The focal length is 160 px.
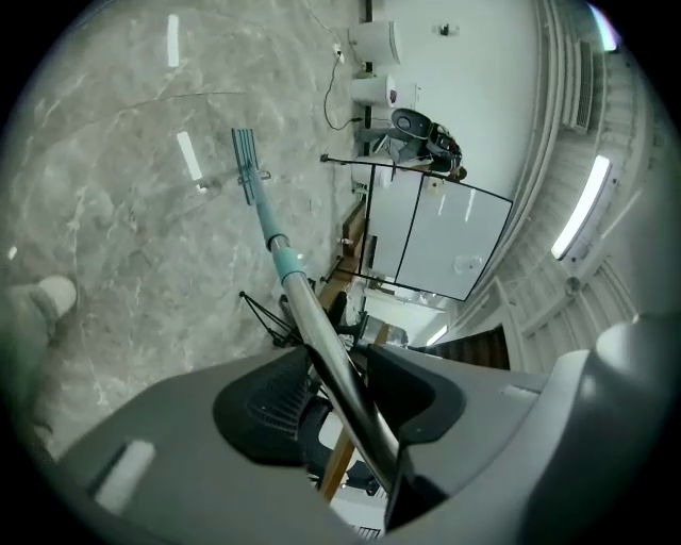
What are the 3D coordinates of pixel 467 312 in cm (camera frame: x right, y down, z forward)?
(267.2, 86.9, 277.3)

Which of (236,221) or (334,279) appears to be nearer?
(236,221)

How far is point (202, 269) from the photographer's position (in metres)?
0.55

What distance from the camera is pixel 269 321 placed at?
109.5cm

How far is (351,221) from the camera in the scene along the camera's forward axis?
2.21m

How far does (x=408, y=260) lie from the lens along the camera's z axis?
1.67m

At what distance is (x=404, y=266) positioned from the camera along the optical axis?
5.665 ft

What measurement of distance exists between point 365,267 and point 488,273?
98.93 inches

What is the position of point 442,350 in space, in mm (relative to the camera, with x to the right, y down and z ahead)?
(1955, 1526, 2570)

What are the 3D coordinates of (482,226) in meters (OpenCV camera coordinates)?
(1.345, -0.421, 1.187)

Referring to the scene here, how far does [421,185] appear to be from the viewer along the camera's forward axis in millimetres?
1241

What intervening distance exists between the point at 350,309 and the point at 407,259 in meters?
0.90

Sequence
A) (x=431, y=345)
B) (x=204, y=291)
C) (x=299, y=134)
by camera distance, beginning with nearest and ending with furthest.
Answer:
1. (x=204, y=291)
2. (x=299, y=134)
3. (x=431, y=345)

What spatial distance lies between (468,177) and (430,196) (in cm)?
145.7

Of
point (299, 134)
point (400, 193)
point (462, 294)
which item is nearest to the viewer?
point (299, 134)

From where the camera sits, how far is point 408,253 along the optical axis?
1635mm

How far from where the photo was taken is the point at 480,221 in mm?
1178

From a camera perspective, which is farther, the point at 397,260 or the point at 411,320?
the point at 411,320

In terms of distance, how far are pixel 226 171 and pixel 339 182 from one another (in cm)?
137.4

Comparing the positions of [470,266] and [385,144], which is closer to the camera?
[470,266]

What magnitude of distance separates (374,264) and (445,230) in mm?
2384

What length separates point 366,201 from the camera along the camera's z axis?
2.75 metres

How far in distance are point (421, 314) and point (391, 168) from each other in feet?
12.14
